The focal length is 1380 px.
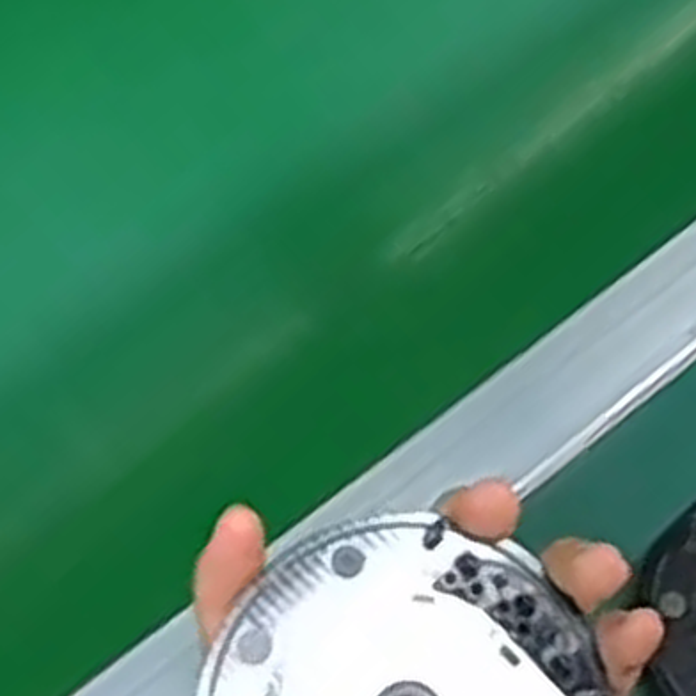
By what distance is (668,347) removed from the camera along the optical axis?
0.51 meters

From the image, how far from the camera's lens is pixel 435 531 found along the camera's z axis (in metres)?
0.34

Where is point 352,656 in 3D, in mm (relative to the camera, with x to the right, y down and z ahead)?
(1, 73, 329)

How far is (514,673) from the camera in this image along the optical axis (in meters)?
0.33

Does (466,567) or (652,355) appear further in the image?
(652,355)

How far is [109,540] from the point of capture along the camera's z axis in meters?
1.08

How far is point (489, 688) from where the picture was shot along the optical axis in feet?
1.07

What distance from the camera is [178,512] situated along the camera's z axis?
1142mm

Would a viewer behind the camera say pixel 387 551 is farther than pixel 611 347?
No

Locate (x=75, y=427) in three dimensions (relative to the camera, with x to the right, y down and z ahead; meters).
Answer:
(-0.210, 0.061, 1.089)

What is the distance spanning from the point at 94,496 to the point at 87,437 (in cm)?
4.6

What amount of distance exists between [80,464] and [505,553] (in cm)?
79.7

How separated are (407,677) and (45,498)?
30.18 inches

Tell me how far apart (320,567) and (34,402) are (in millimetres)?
780

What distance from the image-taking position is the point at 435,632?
32.9 cm

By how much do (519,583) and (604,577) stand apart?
0.02 metres

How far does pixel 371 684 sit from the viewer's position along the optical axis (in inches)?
12.88

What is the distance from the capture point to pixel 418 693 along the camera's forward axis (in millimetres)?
327

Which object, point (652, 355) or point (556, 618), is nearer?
point (556, 618)

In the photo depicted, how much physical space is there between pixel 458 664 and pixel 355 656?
2.5 cm

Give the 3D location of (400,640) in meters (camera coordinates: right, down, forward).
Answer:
(0.013, 0.070, 0.329)
